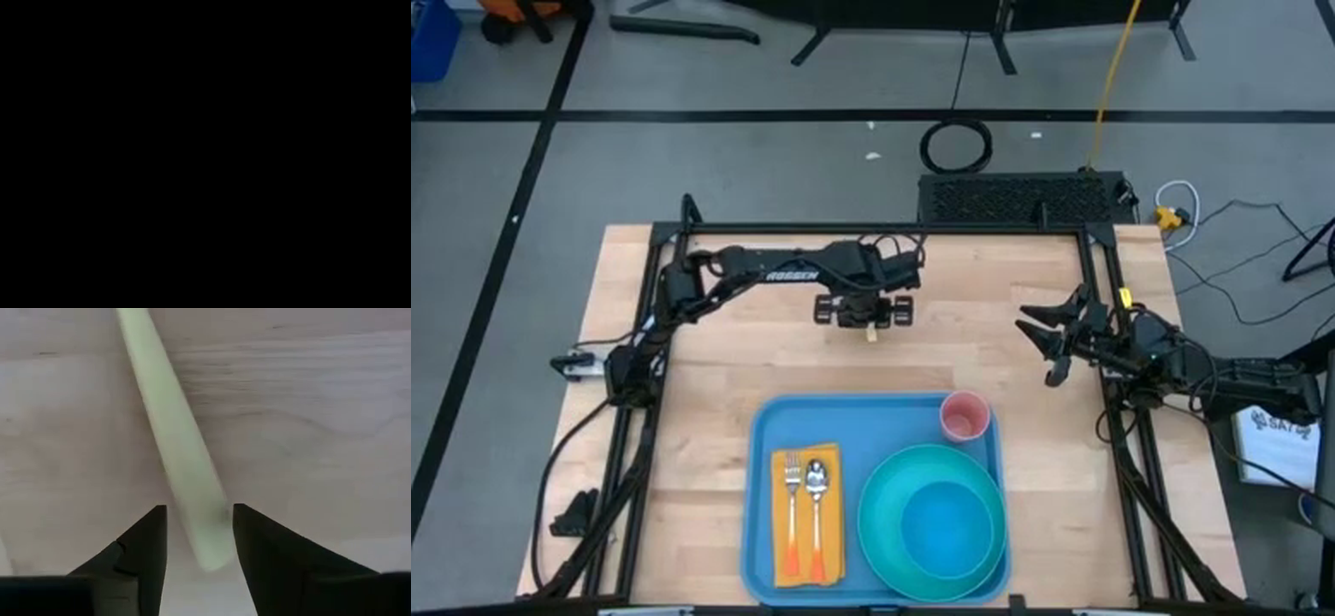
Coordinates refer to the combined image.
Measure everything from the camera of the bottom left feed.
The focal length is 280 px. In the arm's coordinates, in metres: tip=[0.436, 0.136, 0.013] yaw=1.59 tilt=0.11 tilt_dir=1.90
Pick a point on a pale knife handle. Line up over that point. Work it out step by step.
Pale knife handle: at (178, 453)
Going straight down, the gripper lands at: (193, 503)
Offset right in the image ≈ -0.007 m
Offset up in the image ≈ 0.021 m
Image right, in the arm's axes = (cos(yaw), sin(yaw)) = (cos(1.59), sin(1.59)) = (-0.019, 1.000)
Image up, in the arm's axes = (-sin(yaw), cos(yaw)) = (-1.000, -0.019)
Move = offset right × image right + offset up × image up = -0.007 × (-0.019, 1.000) + 0.021 × (-1.000, -0.019) = (-0.021, -0.007) m
Target = tip + move = (0.436, 0.136) + (-0.021, -0.007) = (0.415, 0.129) m
Length of the move = √((-0.021)² + (-0.007)²) = 0.022 m
Lined up before moving (within 0.02 m)? 0.022 ≥ 0.02, so no
